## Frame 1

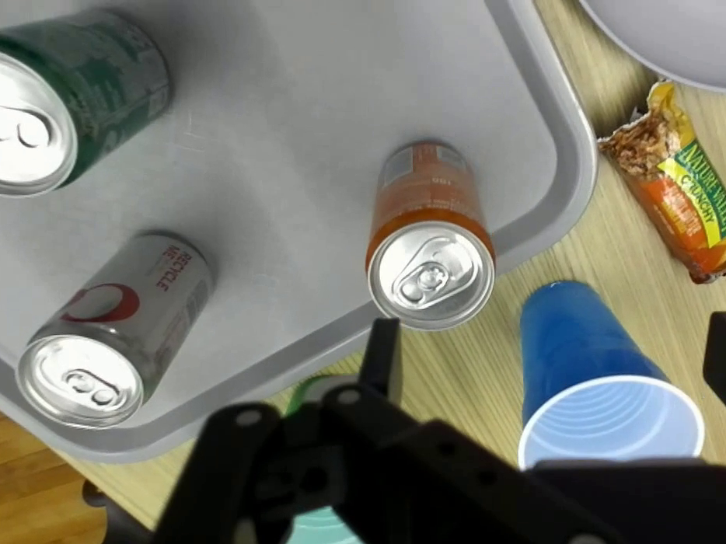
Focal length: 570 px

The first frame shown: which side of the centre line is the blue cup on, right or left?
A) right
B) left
A
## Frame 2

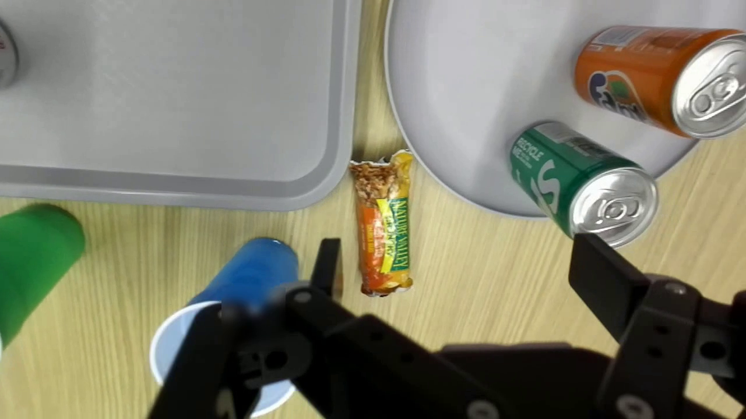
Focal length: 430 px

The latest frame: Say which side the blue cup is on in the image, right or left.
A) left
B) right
A
